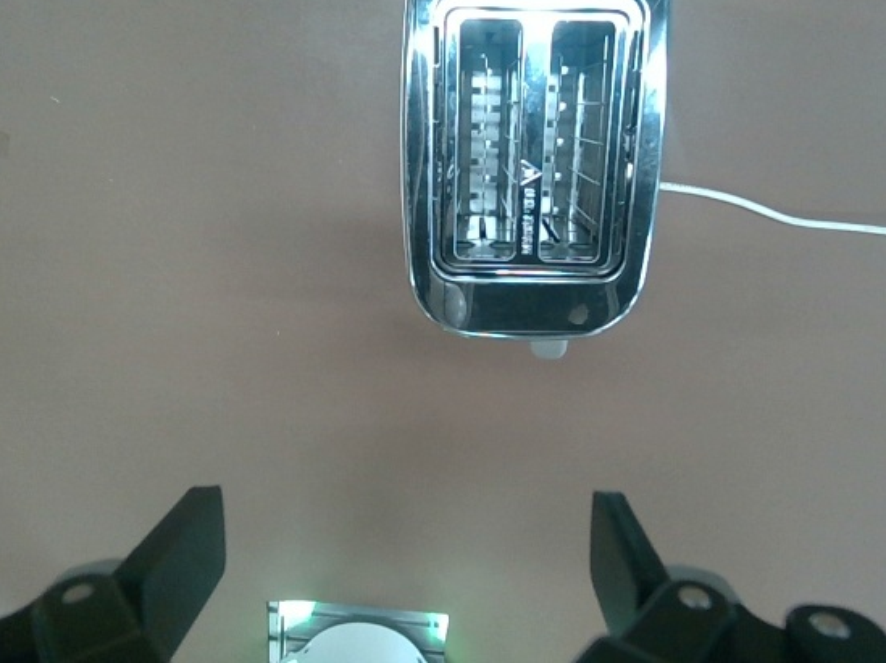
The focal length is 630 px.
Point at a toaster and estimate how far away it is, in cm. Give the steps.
Position in the image: (534, 123)
Edge pixels: (402, 129), (661, 135)
Span in the image = sqrt((661 - 402)**2 + (135 - 129)**2) = 259 px
Real span ~ 15.2 cm
Distance = focal length * real span / span in the image = 630 * 15.2 / 259 = 37.0 cm
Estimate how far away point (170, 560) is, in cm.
12.2
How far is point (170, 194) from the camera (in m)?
0.562
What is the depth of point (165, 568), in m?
0.120
